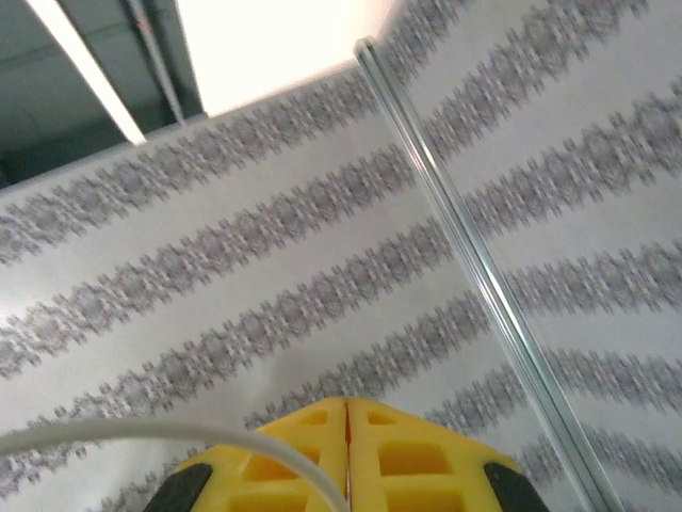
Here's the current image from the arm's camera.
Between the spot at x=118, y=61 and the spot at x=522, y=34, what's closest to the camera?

The spot at x=522, y=34.

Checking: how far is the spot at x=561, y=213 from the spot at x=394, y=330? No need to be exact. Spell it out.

Eleven inches.

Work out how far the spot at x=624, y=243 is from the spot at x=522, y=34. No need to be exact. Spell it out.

Ten inches.

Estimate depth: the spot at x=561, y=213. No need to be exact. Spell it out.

Twenty inches.

